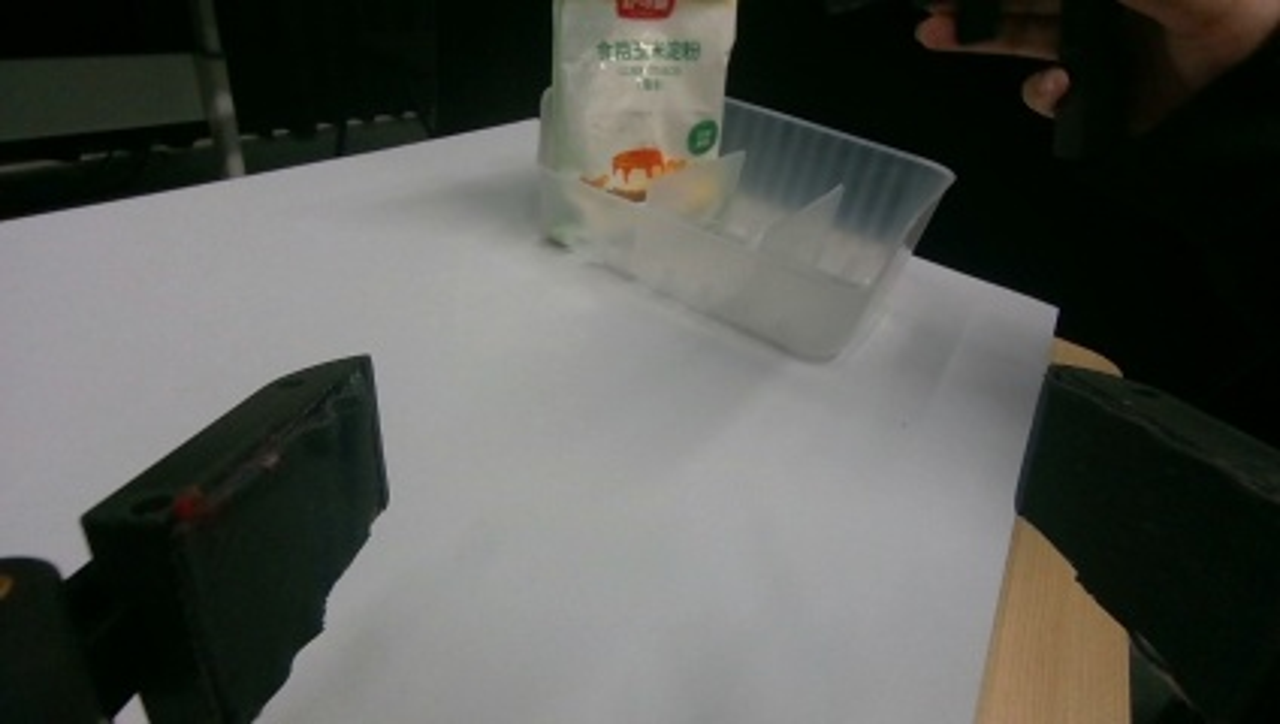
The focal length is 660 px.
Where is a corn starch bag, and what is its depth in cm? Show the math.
Location: (641, 49)
Edge pixels: (553, 101), (723, 101)
Span in the image = 723 - 553 = 170 px
Actual span: about 11.0 cm
Distance from the camera = focal length * actual span / span in the image = 660 * 11.0 / 170 = 42.7 cm
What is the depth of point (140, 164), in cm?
185.6
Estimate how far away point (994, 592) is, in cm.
24.9
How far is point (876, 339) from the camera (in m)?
0.40
